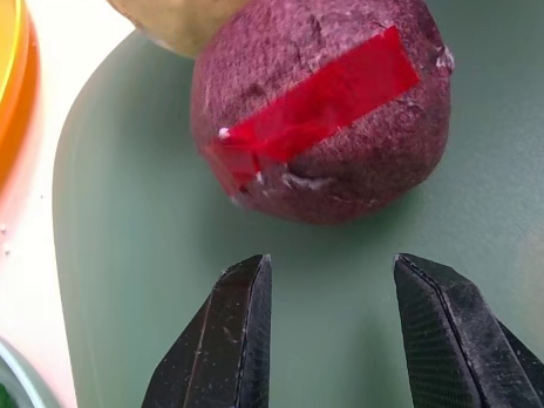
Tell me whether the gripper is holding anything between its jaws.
No, there is nothing between the jaws.
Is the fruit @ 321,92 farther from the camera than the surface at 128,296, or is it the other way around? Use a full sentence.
In this photo, of the fruit @ 321,92 and the surface at 128,296, the more distant one is the surface at 128,296.
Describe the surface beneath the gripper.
A smooth, dull green surface
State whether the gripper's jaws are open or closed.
Open
